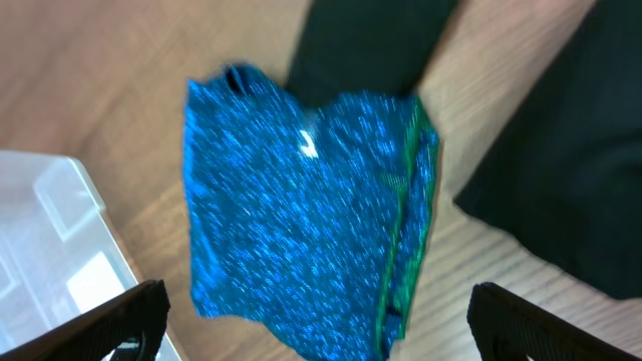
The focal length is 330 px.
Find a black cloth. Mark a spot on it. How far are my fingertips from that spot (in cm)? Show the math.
Where the fingertips would meet: pixel (317, 298), depth ~ 9.5 cm
Black cloth: pixel (368, 40), depth ~ 24.1 cm
Forward = object depth - fingertip depth = 24.1 - 9.5 = 14.6 cm
Right of the fingertips ~ 3.8 cm
Down from the fingertips ~ -13.8 cm
Total distance = sqrt(forward**2 + right**2 + down**2) = sqrt(14.6**2 + 3.8**2 + (-13.8)**2) = 20.4 cm
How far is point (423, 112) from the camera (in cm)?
23.8
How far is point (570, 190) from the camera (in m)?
0.207
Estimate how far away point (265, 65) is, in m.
0.281
